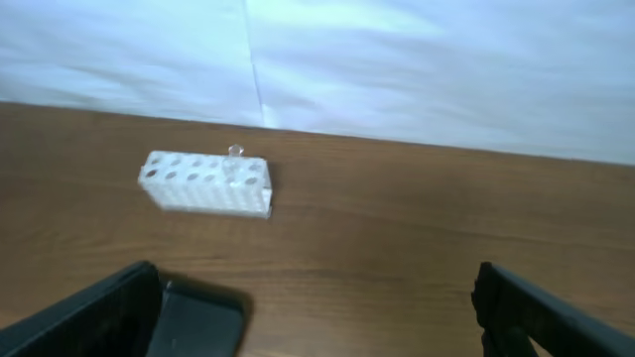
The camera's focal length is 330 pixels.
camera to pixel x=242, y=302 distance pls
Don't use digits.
Forty-five centimetres.
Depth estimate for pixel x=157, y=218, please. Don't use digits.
Fifty-two centimetres.
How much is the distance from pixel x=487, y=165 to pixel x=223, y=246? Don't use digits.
Forty-eight centimetres.
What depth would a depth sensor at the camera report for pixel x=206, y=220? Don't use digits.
Fifty-two centimetres.
